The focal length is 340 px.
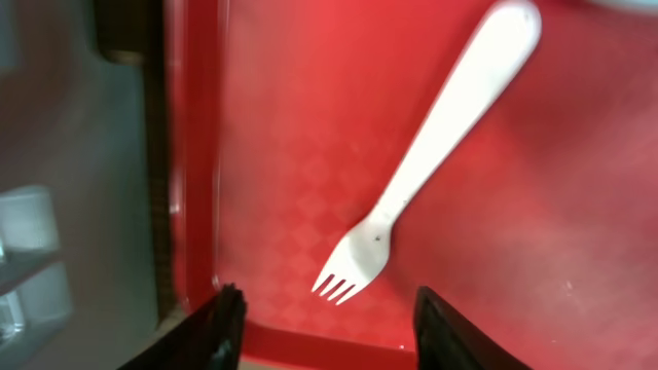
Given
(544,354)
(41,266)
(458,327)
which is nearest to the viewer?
(458,327)

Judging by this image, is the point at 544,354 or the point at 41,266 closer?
the point at 41,266

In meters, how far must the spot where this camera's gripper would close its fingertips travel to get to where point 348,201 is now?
0.073

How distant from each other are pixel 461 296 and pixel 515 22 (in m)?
0.133

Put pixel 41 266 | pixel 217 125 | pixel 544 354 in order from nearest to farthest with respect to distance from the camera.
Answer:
1. pixel 41 266
2. pixel 217 125
3. pixel 544 354

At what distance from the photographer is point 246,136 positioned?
153mm

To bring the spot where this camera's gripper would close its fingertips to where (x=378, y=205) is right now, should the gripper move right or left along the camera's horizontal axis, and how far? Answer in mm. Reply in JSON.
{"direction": "right", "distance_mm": 25}

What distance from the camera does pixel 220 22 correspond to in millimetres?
134

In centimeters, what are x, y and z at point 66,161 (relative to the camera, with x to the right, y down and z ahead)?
(-9.6, -0.9, 12.1)

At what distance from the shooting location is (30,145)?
0.350 ft

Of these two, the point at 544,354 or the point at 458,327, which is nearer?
the point at 458,327

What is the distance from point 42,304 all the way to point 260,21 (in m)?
0.138

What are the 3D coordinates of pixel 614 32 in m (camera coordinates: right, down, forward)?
(0.111, -0.060, 0.128)

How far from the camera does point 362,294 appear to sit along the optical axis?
18.2cm

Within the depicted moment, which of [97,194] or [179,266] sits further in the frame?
[179,266]

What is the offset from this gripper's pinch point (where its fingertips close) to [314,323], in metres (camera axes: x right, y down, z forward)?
(-0.008, 0.045, 0.097)

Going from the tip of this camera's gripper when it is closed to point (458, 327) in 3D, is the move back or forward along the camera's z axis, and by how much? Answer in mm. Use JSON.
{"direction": "back", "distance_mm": 27}

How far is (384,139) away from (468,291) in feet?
0.314

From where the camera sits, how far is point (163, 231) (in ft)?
0.583

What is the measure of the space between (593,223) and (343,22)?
0.149 m

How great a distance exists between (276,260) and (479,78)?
129 millimetres

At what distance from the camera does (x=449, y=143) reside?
5.71 inches

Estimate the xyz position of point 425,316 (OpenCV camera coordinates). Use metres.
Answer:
(0.024, 0.033, 0.084)

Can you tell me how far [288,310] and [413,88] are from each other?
136 mm

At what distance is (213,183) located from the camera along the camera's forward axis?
0.163m

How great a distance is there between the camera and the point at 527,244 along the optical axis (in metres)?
0.165

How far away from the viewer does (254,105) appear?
5.81 inches
